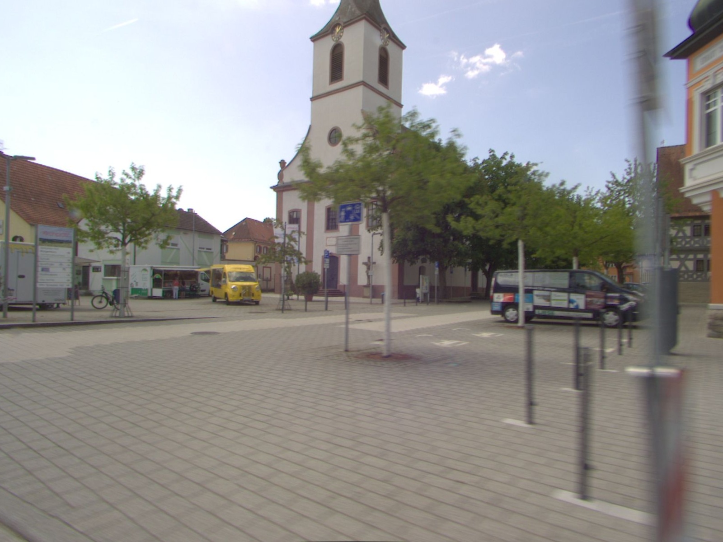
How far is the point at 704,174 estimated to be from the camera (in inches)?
521

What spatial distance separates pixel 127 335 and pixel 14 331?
314 centimetres

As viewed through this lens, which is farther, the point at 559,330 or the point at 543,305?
the point at 543,305

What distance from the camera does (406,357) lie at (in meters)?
9.28

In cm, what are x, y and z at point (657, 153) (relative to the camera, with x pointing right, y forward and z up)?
(133, 204, 51)

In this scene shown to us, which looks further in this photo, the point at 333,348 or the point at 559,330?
the point at 559,330

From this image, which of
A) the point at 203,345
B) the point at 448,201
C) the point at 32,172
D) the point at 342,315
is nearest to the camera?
the point at 448,201

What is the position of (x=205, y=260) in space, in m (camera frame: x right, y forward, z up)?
(-15.11, 42.62, 0.96)

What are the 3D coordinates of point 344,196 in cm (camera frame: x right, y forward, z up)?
(-31, 801, 129)

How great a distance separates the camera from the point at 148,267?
32870 millimetres

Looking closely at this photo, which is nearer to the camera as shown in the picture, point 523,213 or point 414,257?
point 523,213

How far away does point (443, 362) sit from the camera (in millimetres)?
8694

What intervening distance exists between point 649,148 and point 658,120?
130 mm

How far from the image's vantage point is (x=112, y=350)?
9.32 meters

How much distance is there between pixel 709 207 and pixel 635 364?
7760 millimetres

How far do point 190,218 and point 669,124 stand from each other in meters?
45.7

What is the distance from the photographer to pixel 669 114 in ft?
7.35

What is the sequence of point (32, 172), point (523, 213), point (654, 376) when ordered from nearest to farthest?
point (654, 376) < point (523, 213) < point (32, 172)

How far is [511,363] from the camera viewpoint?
332 inches

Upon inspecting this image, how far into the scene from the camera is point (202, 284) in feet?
122

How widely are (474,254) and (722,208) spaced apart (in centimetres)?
2400

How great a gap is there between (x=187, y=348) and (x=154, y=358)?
131cm

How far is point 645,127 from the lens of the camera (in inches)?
82.1
